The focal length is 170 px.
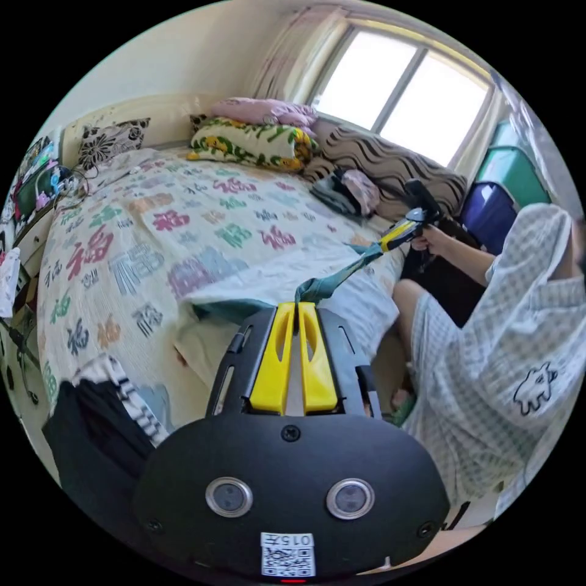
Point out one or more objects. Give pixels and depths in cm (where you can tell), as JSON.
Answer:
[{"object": "patterned bedspread", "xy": [122, 243]}, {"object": "striped cushion", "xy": [390, 168], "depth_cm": 82.9}, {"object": "window", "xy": [415, 91]}, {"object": "shirt", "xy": [329, 282]}, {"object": "bed", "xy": [183, 243], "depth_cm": 42.0}]

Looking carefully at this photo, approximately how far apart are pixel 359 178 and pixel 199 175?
0.928 metres

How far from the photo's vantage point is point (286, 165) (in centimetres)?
101.5

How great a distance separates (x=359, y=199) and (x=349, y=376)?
1.052 m

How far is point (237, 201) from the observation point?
62.5 cm

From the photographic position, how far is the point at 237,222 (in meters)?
0.541

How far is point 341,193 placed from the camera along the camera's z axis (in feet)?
2.908

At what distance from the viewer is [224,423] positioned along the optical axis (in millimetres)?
46

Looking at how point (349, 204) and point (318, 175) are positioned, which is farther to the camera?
point (318, 175)

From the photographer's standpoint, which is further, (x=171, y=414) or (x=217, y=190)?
(x=217, y=190)

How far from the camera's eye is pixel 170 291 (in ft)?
1.096

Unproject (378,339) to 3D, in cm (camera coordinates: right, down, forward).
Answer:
(24.3, 12.0, 46.2)

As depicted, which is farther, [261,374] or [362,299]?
[362,299]

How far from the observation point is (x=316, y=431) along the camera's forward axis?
46 mm

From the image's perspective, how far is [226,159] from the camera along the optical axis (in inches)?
36.08

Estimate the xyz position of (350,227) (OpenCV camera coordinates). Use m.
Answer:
(0.287, -0.374, 0.826)

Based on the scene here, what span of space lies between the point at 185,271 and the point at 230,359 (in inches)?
15.70

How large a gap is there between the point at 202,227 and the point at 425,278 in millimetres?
1098
